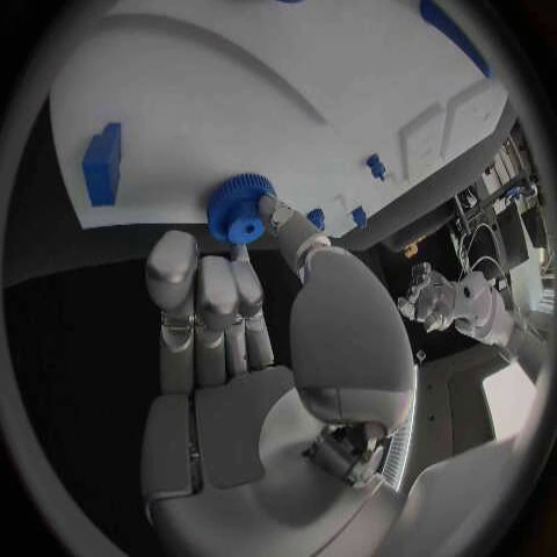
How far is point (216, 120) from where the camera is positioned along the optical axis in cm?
6.1

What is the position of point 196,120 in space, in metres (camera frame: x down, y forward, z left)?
(-0.062, 0.056, 0.038)

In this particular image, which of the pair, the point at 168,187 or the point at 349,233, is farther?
the point at 349,233

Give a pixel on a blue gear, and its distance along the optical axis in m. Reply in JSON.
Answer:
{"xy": [240, 208], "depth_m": 0.109}

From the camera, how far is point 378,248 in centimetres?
234.2

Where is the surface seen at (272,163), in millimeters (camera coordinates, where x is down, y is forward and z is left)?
(-66, 100, 1)

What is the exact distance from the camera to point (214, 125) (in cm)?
6.3

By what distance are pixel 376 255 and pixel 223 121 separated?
2657 mm

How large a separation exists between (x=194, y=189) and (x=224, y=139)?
0.038 m

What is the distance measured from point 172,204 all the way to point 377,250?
2.885 m

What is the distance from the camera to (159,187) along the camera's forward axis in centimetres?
7.9

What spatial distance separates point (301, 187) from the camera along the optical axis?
0.135 metres

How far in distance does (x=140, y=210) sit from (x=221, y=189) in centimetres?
6.2

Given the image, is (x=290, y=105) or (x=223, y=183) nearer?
(x=290, y=105)

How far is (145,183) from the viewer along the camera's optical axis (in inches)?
2.80

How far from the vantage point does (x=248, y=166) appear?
9.7 centimetres

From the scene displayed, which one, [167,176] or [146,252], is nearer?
[167,176]

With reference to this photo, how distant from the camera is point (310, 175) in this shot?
0.124 meters
